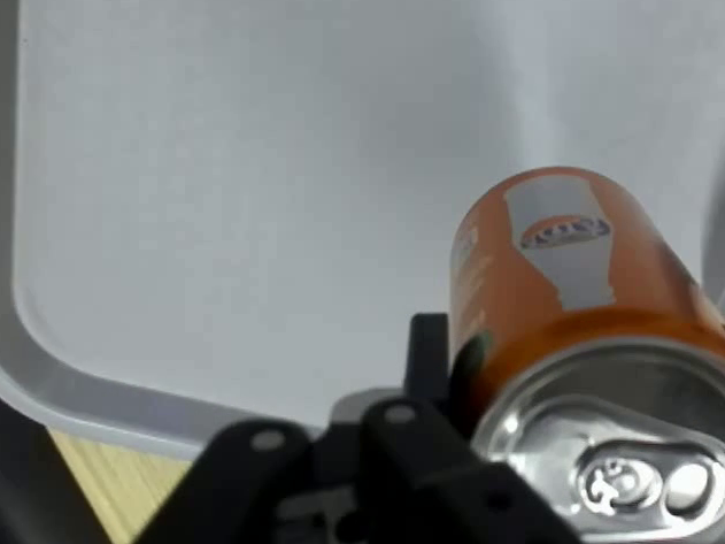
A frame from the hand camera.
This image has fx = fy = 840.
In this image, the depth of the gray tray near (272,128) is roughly thirty centimetres.
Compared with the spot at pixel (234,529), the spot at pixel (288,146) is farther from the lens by twenty centimetres.
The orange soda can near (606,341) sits thirteen centimetres from the camera.
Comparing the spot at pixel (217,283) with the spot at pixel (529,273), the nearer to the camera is the spot at pixel (529,273).
